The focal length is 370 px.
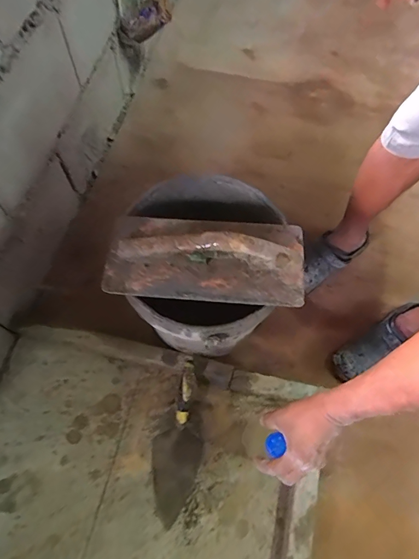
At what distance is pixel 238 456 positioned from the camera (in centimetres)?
79.7

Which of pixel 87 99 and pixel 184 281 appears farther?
pixel 87 99

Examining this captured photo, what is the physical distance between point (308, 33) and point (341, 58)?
0.614 feet

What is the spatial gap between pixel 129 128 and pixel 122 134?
0.038m

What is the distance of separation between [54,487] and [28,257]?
500 mm

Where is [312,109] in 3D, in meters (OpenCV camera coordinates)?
(0.339, -0.564, 1.239)

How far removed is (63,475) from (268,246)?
0.633 meters

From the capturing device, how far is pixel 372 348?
836 millimetres

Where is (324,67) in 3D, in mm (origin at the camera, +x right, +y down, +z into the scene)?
(421, -776, 1368)

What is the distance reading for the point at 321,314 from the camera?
93.4cm

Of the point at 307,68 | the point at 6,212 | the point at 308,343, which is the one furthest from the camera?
the point at 307,68

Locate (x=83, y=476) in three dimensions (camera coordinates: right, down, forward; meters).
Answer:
(-0.260, 0.407, 0.773)

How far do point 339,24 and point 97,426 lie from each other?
1.606m

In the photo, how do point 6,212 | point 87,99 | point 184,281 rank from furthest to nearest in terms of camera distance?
point 87,99 > point 6,212 > point 184,281

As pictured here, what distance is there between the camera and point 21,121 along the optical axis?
2.456ft

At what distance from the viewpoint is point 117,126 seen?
1.230 m

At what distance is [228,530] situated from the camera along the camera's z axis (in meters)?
0.737

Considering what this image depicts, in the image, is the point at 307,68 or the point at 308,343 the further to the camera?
the point at 307,68

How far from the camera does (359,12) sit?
4.626 ft

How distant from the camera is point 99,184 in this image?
108.7 centimetres

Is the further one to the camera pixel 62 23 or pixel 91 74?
pixel 91 74

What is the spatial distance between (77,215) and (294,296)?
0.696 meters

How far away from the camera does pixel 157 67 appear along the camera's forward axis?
1.324 metres
